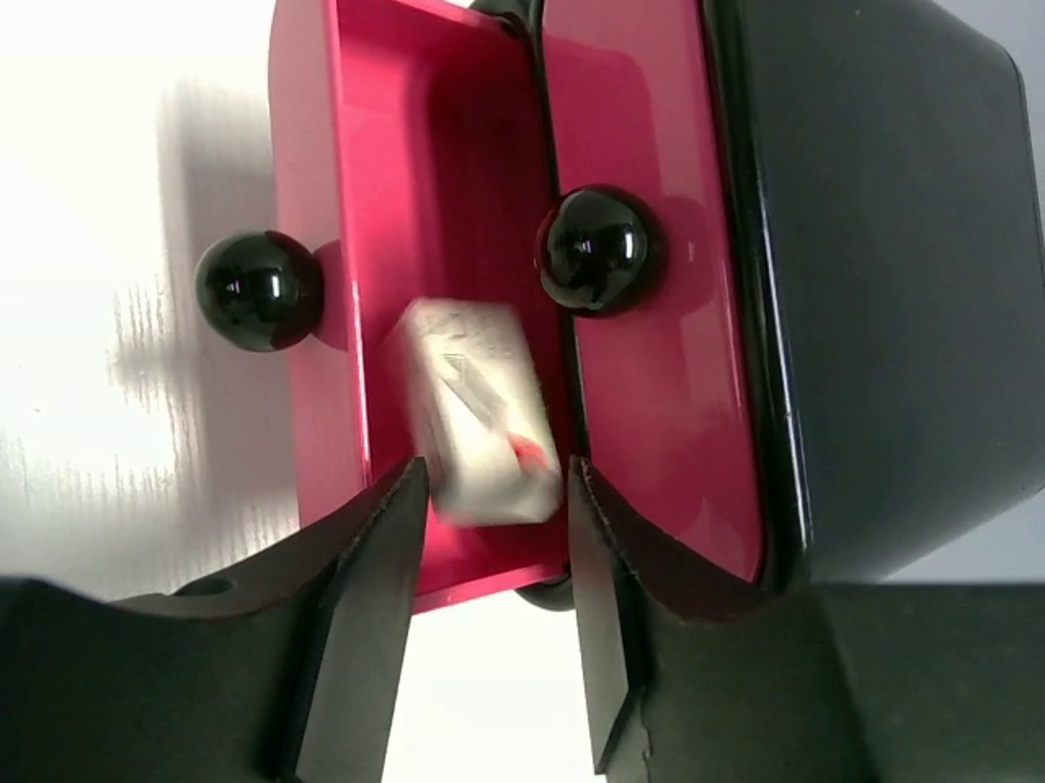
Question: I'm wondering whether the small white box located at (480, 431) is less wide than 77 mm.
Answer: Yes

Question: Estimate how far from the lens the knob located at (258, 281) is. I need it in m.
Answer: Approximately 0.149 m

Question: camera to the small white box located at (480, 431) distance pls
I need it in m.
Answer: Approximately 0.154 m

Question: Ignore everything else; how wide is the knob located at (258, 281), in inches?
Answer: Approximately 1.1 in

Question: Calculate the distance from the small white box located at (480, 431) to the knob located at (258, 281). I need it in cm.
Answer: Approximately 6.3 cm

